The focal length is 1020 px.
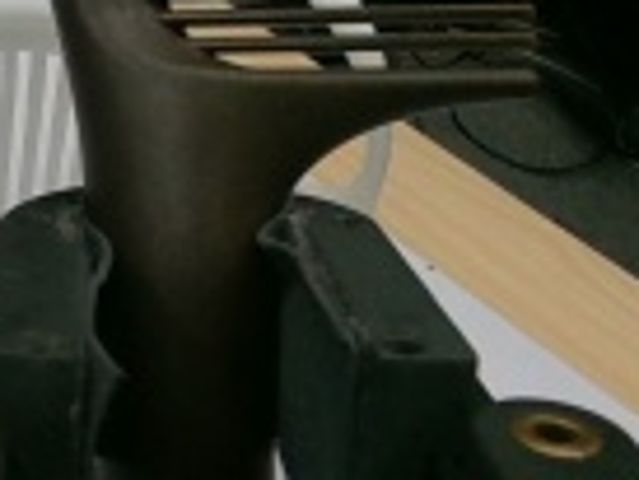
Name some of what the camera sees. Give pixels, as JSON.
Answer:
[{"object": "dark slotted spatula", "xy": [207, 30]}]

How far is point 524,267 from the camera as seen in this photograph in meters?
0.43

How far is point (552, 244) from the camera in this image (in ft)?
1.47

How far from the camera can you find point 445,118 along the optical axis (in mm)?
1744

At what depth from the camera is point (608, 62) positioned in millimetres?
1762

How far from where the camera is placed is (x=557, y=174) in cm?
170.7

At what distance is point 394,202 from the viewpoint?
43.4 centimetres

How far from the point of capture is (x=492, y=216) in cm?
45.0
